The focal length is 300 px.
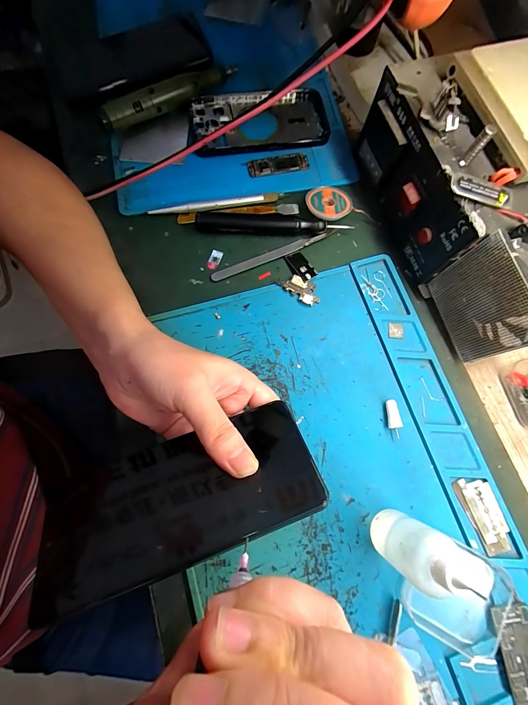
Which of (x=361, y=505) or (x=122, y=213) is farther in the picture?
(x=122, y=213)

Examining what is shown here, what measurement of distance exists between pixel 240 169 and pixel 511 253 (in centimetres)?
25.0

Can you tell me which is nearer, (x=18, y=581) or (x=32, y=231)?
(x=32, y=231)

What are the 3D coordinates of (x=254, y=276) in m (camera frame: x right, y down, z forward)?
(-0.009, -0.073, 0.286)

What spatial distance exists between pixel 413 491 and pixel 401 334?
0.429 feet

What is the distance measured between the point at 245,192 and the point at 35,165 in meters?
0.177

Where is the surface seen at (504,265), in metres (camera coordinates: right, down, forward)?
(0.163, -0.059, 0.203)

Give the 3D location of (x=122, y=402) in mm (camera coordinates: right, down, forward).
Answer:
(-96, 34, 203)

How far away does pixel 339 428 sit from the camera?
0.822ft

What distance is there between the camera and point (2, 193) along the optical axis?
8.98 inches

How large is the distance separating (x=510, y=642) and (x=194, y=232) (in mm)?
410

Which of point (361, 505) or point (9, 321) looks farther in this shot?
point (9, 321)

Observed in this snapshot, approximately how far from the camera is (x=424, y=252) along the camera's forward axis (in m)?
0.255

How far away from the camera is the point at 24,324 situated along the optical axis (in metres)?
1.175

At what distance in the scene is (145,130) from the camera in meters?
0.309

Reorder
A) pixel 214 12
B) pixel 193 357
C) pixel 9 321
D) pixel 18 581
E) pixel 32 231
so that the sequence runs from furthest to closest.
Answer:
pixel 9 321 > pixel 214 12 > pixel 18 581 > pixel 32 231 > pixel 193 357

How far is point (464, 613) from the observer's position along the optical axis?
215 mm

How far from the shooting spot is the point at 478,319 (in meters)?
0.237

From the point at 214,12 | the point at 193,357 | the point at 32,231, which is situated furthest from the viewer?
the point at 214,12

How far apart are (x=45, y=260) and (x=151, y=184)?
13.8 centimetres

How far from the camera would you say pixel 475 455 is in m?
0.245

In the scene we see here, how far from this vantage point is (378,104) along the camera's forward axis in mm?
247

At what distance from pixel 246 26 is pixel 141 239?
314mm
